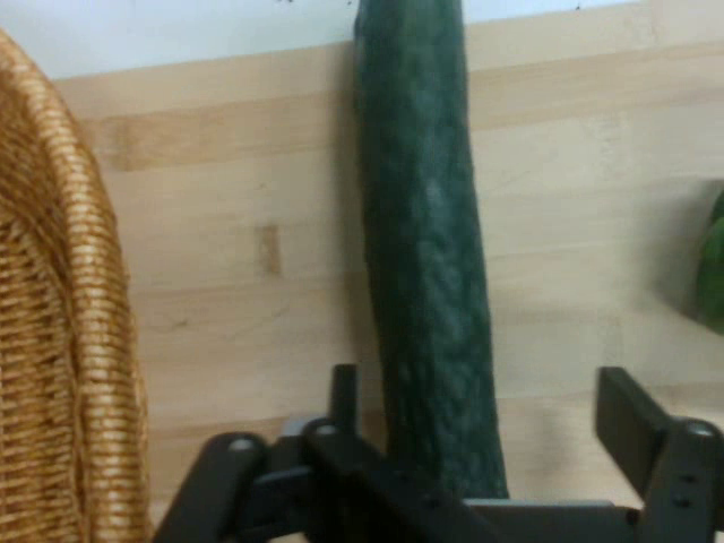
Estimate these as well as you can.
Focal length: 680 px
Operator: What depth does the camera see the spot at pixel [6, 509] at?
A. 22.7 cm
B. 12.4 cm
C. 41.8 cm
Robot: A
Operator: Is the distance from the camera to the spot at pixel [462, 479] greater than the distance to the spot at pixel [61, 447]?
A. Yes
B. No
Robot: B
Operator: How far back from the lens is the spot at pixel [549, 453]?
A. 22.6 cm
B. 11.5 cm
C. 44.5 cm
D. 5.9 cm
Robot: A
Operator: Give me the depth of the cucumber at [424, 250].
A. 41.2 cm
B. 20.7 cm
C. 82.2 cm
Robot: B
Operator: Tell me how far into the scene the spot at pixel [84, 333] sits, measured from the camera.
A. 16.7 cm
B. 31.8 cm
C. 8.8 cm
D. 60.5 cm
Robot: A
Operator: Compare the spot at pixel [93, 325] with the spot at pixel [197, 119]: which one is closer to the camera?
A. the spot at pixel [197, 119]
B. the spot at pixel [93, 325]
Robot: B
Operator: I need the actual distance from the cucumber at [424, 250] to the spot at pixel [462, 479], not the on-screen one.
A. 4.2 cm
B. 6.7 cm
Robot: B
